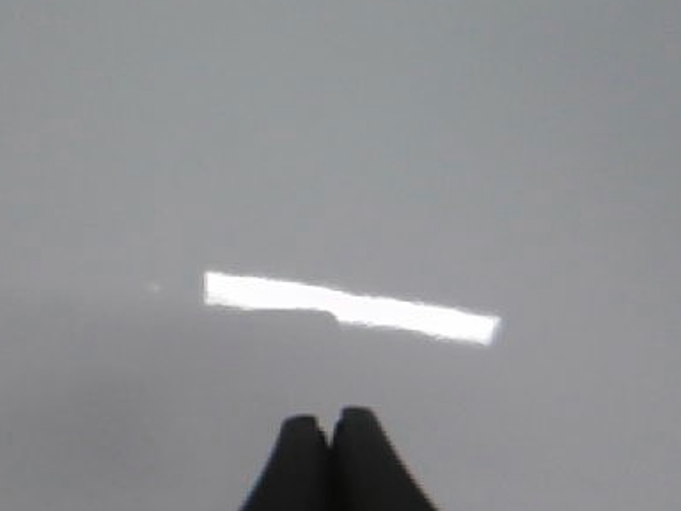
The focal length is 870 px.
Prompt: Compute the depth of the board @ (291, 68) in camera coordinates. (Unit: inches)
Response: 10 in.

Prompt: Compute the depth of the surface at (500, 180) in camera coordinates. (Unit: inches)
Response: 10 in.

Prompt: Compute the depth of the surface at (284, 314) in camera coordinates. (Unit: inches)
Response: 10 in.

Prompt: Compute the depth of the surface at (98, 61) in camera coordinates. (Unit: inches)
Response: 10 in.

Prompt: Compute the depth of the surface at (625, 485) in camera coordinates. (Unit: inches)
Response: 10 in.

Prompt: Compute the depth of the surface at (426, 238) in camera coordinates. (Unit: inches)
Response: 10 in.

